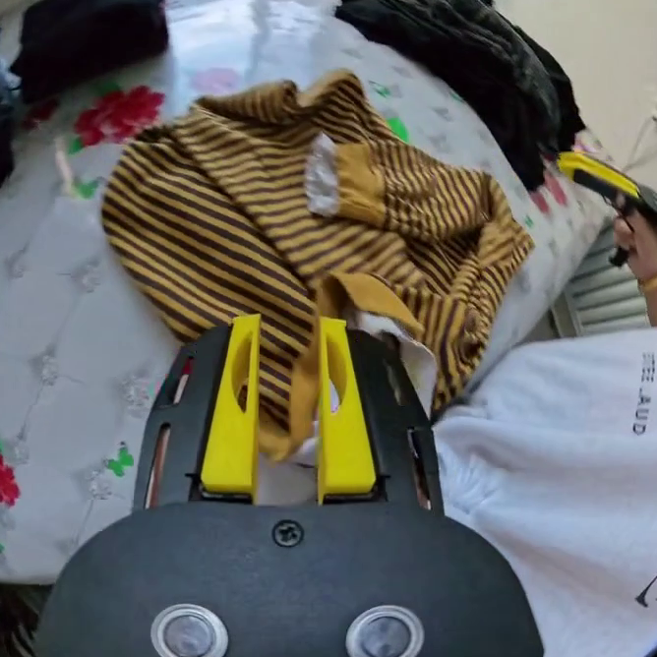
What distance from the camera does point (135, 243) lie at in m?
0.268

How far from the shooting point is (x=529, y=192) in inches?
21.68

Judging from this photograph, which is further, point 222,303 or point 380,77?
point 380,77

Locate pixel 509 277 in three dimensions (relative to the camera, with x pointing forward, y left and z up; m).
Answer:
(0.396, -0.297, 0.079)

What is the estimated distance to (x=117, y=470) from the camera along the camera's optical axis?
0.229 meters

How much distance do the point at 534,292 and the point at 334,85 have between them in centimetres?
53.3

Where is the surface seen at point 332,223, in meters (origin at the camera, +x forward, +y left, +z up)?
(0.340, -0.007, 0.134)

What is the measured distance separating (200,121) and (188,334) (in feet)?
0.951

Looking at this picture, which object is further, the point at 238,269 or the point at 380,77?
the point at 380,77

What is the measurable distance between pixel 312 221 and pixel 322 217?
0.052 ft

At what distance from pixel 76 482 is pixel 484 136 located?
0.989 m

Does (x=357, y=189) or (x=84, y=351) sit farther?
(x=357, y=189)

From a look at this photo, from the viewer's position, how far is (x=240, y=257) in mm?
297

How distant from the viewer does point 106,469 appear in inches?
8.85

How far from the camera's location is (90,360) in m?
0.240

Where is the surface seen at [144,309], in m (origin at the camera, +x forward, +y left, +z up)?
(0.270, 0.209, 0.021)

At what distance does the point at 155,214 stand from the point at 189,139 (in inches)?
4.58

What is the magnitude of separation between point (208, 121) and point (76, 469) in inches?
18.79

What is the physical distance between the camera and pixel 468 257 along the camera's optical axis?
39.1cm

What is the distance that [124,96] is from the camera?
0.932 ft

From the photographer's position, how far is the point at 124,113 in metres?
0.283
